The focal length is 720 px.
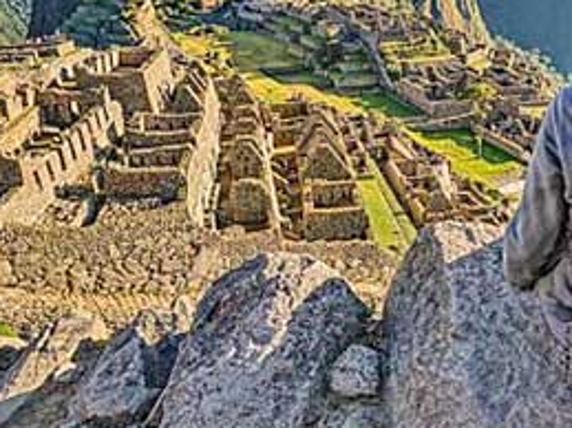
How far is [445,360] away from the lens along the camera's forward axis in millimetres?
3088

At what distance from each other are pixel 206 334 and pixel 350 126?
25685mm

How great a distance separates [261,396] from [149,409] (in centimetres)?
66

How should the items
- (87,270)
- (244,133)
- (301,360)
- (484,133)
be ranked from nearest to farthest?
(301,360)
(87,270)
(244,133)
(484,133)

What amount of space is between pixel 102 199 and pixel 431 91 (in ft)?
95.7

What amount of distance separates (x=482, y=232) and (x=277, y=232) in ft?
36.6

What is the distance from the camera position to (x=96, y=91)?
68.8 feet

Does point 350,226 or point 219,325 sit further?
point 350,226

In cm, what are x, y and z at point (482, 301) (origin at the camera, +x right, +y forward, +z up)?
(92, 335, -41)

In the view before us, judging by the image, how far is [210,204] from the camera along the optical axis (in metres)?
17.4

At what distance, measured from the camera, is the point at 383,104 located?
43.3 metres

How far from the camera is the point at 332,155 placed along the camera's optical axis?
64.4 ft

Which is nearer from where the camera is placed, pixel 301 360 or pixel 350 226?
pixel 301 360

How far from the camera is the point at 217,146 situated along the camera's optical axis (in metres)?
20.4

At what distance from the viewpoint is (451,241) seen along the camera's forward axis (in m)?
3.91

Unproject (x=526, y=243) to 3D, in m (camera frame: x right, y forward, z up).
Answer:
(0.91, 2.65, -0.12)

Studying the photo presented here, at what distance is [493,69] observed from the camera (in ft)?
170

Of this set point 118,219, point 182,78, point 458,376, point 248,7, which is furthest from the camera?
point 248,7

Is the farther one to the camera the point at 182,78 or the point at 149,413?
the point at 182,78

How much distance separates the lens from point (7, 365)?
4.95m

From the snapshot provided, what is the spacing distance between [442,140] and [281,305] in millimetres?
34561

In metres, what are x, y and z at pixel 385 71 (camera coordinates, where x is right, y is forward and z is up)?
(6.62, 47.59, 9.54)

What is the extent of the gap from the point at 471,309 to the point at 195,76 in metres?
24.8
